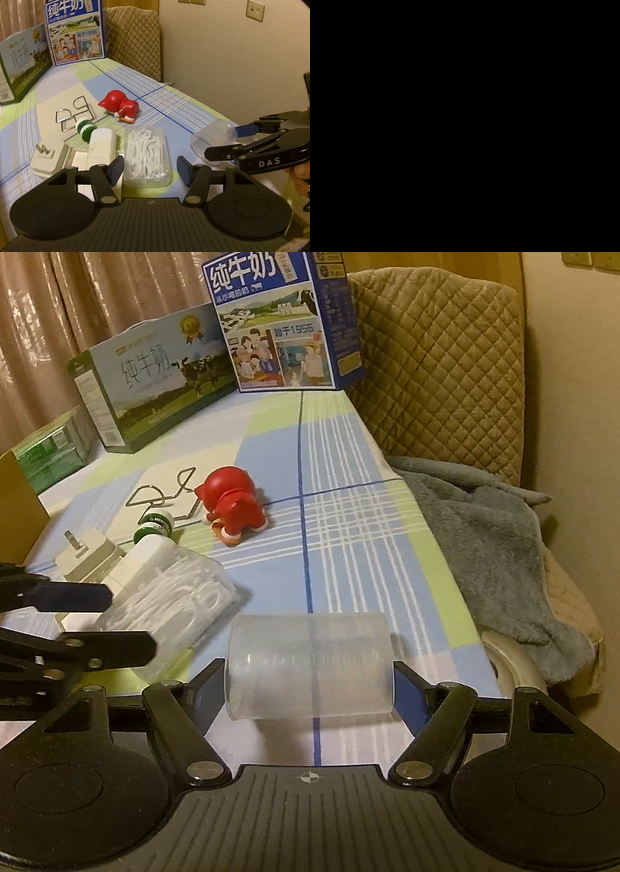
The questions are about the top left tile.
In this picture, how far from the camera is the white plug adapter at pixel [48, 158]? ~165 millimeters.
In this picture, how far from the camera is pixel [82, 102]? ~301 millimeters.
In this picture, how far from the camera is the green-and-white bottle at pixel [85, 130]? ~211 millimeters.
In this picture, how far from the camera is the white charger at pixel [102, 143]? ~195 millimeters.
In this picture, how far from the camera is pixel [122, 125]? ~255 millimeters.
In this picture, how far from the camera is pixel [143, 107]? ~292 millimeters.
